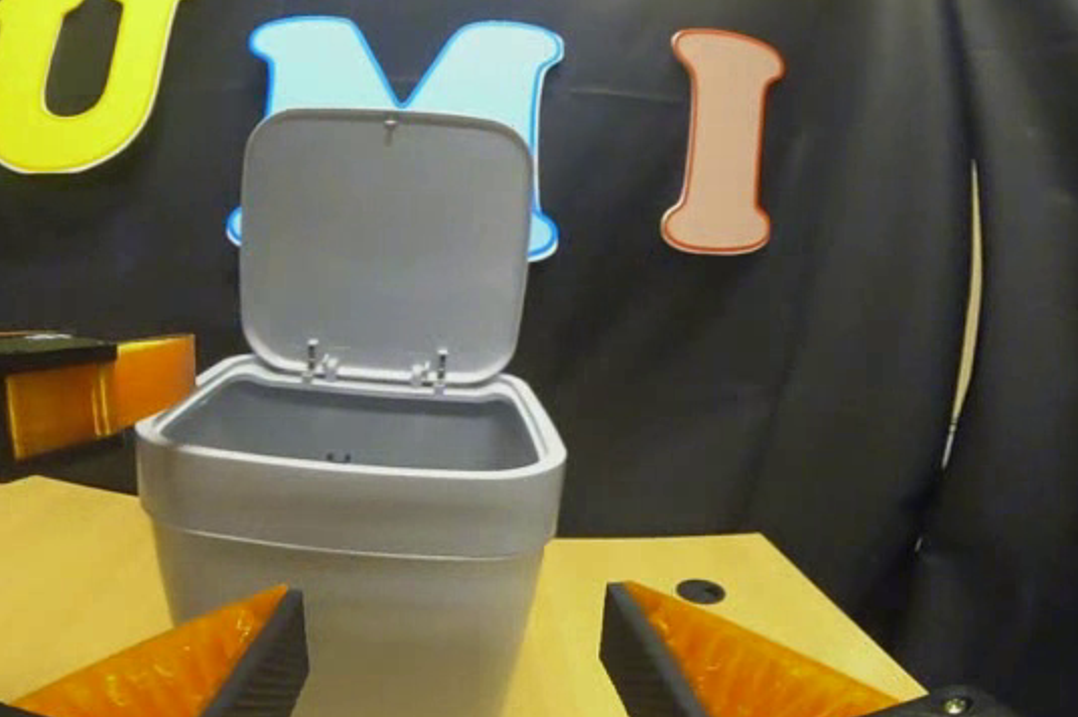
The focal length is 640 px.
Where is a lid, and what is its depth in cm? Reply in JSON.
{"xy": [389, 196], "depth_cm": 40.4}
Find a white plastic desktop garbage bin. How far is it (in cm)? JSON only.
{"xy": [408, 417], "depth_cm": 44.9}
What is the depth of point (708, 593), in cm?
60.4
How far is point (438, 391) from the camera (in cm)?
44.1
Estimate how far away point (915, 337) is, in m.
0.69
